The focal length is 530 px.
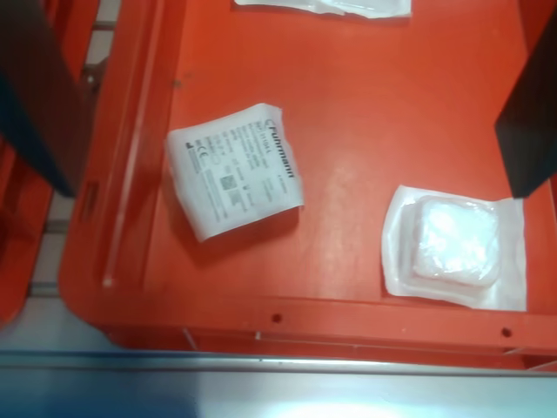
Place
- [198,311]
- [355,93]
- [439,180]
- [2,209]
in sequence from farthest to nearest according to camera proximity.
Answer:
[355,93], [439,180], [2,209], [198,311]

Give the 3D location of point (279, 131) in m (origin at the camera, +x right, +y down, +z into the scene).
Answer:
(0.001, -0.045, 0.331)

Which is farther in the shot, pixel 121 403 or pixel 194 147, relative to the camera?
pixel 194 147

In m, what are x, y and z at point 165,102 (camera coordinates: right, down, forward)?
(-0.075, -0.067, 0.352)

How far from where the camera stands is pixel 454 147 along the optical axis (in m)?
0.360

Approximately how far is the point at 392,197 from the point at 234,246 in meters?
0.107

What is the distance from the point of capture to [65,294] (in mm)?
233

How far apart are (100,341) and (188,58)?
0.660 ft

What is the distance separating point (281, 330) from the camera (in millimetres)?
231

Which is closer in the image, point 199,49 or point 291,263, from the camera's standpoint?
point 291,263

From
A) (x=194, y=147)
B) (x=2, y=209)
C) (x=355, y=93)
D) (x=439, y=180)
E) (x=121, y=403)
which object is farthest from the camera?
(x=355, y=93)

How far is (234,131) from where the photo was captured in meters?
0.322

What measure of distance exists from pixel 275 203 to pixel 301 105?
9.3 cm

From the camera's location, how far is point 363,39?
39.4cm

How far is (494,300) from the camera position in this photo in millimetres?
314

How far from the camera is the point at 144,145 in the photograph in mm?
299

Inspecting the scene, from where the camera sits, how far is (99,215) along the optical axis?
24.9 cm

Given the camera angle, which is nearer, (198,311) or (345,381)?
(198,311)

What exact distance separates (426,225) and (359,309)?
0.092 meters

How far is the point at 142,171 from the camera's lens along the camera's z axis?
0.299 m

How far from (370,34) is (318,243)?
0.170 m

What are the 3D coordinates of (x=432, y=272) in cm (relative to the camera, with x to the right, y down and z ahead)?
(8.7, 3.9, 30.1)

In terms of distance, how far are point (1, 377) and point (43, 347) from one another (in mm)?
26
